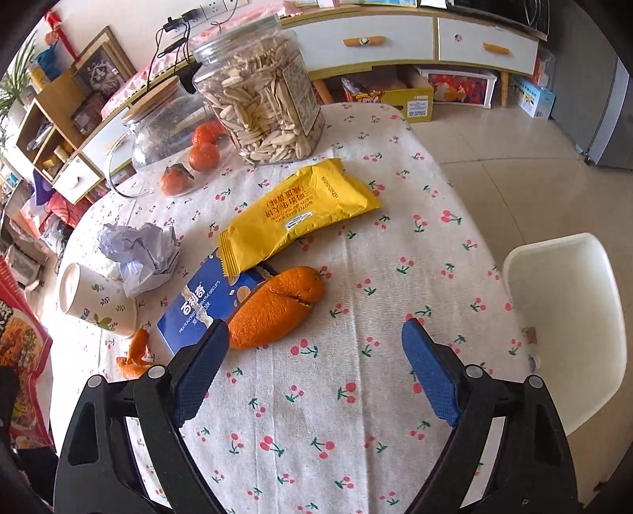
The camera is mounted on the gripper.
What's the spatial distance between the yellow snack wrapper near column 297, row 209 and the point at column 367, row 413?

About 159 millimeters.

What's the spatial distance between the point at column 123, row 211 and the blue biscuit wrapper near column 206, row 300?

About 274 millimeters.

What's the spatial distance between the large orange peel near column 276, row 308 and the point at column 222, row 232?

About 93 millimeters.

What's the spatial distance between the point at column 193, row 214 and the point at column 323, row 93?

About 695 millimeters.

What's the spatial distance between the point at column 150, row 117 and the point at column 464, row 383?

About 324 millimeters.

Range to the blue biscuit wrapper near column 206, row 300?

About 169 millimeters.

